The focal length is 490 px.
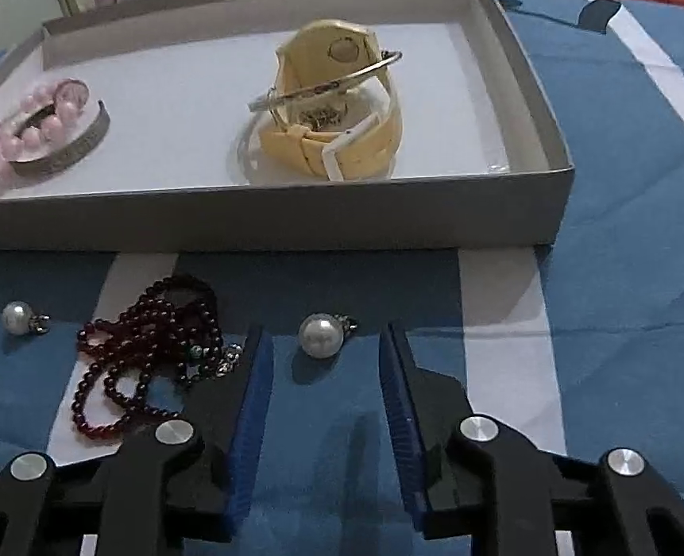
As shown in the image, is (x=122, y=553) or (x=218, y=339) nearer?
(x=122, y=553)

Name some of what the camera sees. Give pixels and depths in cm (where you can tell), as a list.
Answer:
- pink bead bracelet (10, 137)
- loose pearl pendant (320, 335): 14.4 cm
- dark red bead string (149, 347)
- yellow watch (328, 129)
- grey tray (233, 224): 16.3 cm

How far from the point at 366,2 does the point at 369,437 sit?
263mm

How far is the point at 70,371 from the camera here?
0.153 metres

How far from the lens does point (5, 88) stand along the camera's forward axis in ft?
0.887

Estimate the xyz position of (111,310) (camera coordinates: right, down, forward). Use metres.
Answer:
(-0.085, 0.014, 0.168)

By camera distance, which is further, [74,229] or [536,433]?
[74,229]

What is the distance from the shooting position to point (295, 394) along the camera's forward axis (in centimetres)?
14.4

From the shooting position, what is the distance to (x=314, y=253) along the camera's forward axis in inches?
6.85

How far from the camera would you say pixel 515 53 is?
0.634ft

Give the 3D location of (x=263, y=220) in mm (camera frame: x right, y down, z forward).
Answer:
(-26, -19, 160)

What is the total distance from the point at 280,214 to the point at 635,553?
135mm

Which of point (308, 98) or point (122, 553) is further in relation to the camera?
point (308, 98)

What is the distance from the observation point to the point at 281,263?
17.3 cm

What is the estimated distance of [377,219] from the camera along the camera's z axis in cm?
15.7

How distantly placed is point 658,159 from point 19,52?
0.413 m

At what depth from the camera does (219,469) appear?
0.249ft

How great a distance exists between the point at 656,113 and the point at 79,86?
32.0 centimetres
